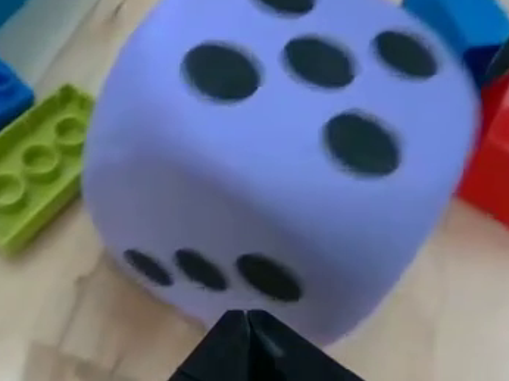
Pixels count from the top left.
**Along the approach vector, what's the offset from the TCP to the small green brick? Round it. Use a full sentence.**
To be level with the small green brick, the gripper must still advance 0.06 meters.

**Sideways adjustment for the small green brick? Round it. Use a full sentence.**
Lining my fingers up with the small green brick takes a sideways move of 0.08 meters left.

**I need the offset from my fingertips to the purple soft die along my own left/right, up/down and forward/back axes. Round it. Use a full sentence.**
Expressed in the hand's own frame, the displacement to the purple soft die is 0.00 meters right, 0.04 meters up and 0.00 meters back.

